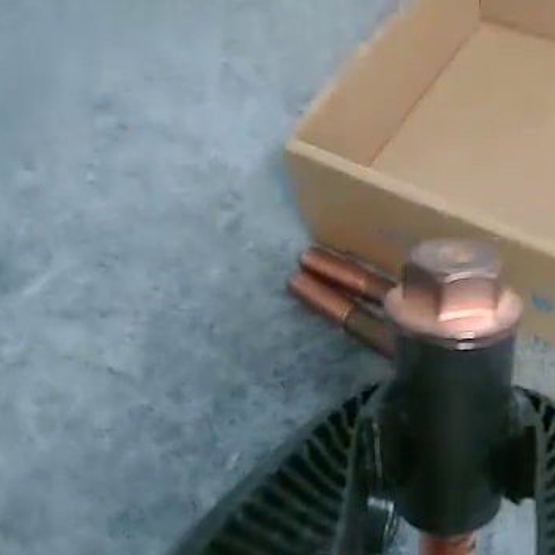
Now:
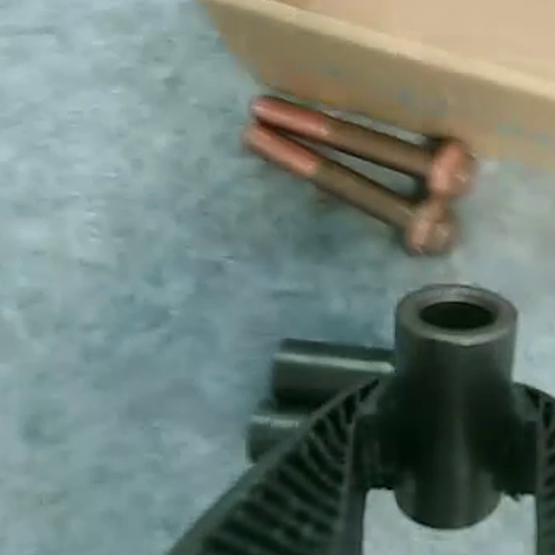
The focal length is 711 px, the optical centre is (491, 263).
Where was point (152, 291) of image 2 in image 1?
[171, 405]
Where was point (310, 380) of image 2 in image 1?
hidden
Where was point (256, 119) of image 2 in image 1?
[302, 266]
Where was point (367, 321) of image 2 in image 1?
hidden
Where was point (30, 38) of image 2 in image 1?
[117, 177]
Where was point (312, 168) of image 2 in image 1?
[344, 313]
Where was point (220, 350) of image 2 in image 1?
[222, 470]
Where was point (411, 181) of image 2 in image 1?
hidden
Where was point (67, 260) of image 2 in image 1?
[96, 366]
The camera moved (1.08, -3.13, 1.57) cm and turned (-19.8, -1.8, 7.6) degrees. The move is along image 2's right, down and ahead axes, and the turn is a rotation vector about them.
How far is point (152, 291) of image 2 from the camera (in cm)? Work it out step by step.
Match in image 1: (171, 405)
Lens distortion: small
Corrected for the turn = (171, 405) rotated by (19.8, 1.8, -7.6) degrees = (208, 196)
Parallax in y = 196 − 291 = -95 px
Pixels from centre = 196 − 263 = -67 px
Depth = (focal length × move down − pixels from centre × move ahead) ÷ parallax = (711 × (-3.13) − (-67) × 1.57) ÷ (-95) = (-2225.43 − (-105.19)) ÷ (-95) = -2120.24 ÷ (-95) = 22.3 cm
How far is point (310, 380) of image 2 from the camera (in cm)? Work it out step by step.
Match in image 1: hidden, so can't triangulate
Estimated depth ≈ 19.7 cm
